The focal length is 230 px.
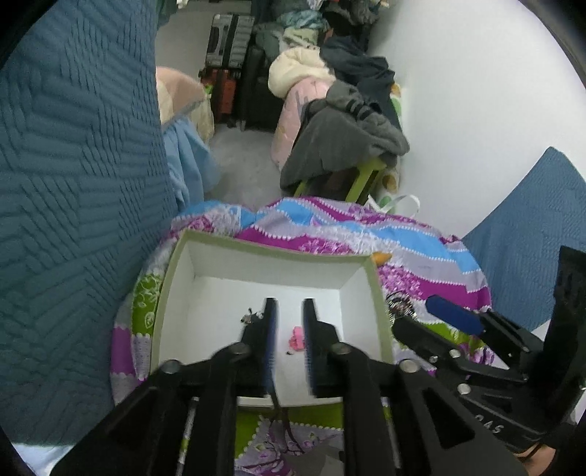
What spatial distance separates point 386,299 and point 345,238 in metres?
0.146

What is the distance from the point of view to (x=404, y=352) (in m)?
0.328

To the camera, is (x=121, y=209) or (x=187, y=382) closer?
(x=187, y=382)

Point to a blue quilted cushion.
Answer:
(73, 183)

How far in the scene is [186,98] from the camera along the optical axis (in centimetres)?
33.0

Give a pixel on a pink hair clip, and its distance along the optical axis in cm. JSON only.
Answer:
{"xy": [297, 339], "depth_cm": 29.9}

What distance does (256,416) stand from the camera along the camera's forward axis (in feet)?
0.624

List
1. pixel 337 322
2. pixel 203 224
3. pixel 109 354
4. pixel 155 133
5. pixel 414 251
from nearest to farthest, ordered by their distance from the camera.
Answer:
1. pixel 109 354
2. pixel 155 133
3. pixel 203 224
4. pixel 337 322
5. pixel 414 251

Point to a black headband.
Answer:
(252, 319)

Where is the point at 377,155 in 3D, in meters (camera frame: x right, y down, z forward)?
(0.293, -0.299, 0.664)

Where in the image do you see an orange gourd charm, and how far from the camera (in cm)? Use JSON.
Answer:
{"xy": [381, 258], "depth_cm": 41.2}

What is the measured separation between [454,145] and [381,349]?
0.784 meters

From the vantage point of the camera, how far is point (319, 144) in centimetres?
76.9

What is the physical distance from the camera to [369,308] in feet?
0.900

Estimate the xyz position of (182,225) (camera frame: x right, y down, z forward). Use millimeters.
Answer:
(-149, -29, 291)

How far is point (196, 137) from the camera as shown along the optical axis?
0.428m

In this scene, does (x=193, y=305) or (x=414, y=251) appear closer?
(x=193, y=305)

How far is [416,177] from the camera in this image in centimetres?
81.5

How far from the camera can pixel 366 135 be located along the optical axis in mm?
647

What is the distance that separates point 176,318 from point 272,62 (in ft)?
4.679

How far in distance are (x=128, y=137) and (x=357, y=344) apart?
368mm
